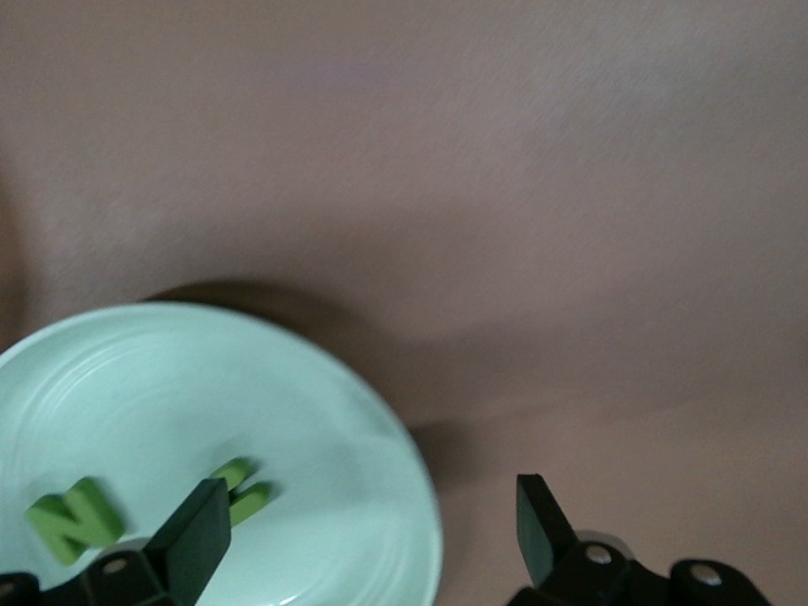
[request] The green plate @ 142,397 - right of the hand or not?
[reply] no
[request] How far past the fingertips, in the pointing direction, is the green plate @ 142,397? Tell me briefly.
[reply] About 3.8 centimetres, forward only.
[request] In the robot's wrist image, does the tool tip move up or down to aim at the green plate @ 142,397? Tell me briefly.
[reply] Should be up.
